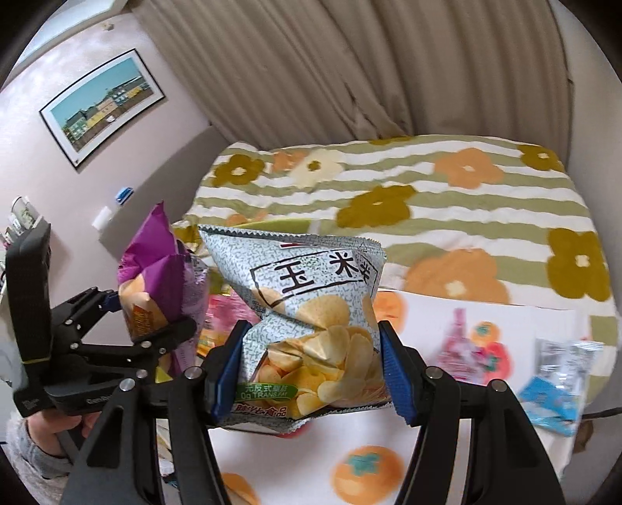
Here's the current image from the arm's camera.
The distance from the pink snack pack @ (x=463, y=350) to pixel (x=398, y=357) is 237 millimeters.
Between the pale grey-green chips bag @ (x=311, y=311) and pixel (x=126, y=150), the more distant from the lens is pixel (x=126, y=150).
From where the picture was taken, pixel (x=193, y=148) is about 1204 millimeters away.
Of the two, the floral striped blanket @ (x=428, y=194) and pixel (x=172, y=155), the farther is pixel (x=172, y=155).
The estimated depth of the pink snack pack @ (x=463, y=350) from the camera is 247 millimeters.
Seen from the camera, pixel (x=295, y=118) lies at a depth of 1163 millimeters.
